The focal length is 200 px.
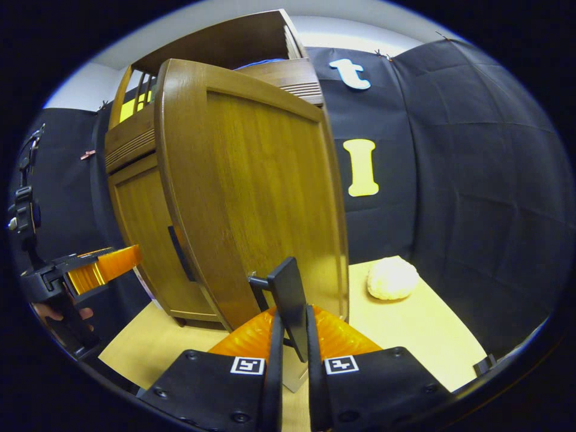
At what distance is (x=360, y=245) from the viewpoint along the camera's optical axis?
40.72 inches

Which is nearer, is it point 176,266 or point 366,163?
point 176,266

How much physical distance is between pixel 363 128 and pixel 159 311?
4.628 feet

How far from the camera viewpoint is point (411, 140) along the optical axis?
857 mm

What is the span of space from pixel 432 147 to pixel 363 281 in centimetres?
83.8

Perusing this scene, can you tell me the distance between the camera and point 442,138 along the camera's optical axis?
0.639m

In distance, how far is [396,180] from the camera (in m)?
0.925

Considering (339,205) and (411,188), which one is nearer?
(339,205)

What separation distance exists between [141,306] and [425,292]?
4.560 feet

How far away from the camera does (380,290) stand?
1.727 feet

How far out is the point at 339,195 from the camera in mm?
345

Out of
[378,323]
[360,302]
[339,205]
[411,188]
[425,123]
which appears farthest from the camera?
[411,188]

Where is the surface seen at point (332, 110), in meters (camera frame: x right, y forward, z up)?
(0.216, 0.810, 0.599)

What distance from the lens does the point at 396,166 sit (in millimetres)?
901

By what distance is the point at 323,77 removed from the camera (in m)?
0.747

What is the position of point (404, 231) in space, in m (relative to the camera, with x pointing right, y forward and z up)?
(0.710, 1.020, -0.102)

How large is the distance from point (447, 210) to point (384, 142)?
526 millimetres

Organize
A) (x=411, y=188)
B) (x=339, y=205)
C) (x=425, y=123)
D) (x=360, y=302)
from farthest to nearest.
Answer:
1. (x=411, y=188)
2. (x=425, y=123)
3. (x=360, y=302)
4. (x=339, y=205)

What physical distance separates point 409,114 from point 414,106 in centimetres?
7.1

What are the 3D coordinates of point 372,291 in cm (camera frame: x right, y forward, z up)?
(28.6, 55.5, -28.9)

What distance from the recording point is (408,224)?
39.57 inches

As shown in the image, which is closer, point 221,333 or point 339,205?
point 339,205

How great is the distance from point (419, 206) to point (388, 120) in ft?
1.927
